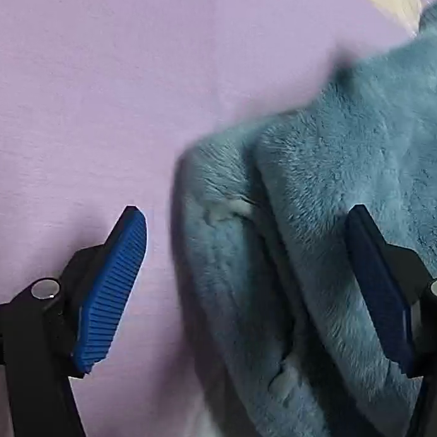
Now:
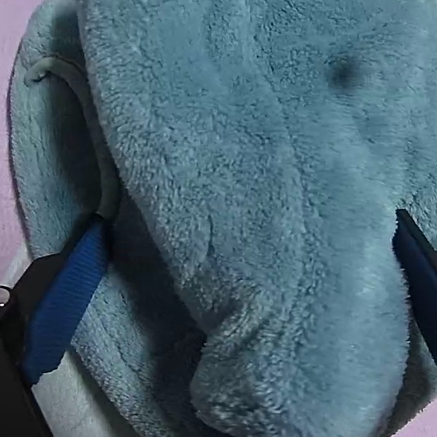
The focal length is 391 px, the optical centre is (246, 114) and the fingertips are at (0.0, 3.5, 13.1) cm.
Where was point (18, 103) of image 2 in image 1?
[196, 237]
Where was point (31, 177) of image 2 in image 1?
[223, 314]
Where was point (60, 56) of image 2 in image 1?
[246, 198]
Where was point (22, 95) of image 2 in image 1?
[201, 231]
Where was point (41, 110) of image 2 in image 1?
[229, 251]
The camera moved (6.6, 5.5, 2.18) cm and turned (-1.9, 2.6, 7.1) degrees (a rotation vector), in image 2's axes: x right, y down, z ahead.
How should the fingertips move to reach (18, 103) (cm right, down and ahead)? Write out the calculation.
In image 1: (196, 237)
Lens distortion: too large to triangulate
Depth ≈ 12.2 cm
Right of the camera ≈ -8.1 cm
Down from the camera ≈ -0.4 cm
Offset = (right, down, depth) − fingertips = (-8.1, -0.4, 12.2) − (0.0, 3.5, 13.1) = (-8.1, -3.9, -0.9) cm
If I closed now, would that point be between the fingertips? no
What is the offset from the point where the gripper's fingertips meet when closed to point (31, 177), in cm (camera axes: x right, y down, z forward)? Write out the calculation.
In image 1: (223, 314)
Lens distortion: too large to triangulate
Depth ≈ 11.2 cm
Right of the camera ≈ -7.0 cm
Down from the camera ≈ 2.1 cm
Offset = (right, down, depth) − fingertips = (-7.0, 2.1, 11.2) − (0.0, 3.5, 13.1) = (-7.0, -1.4, -1.9) cm
If I closed now, would that point be between the fingertips? no
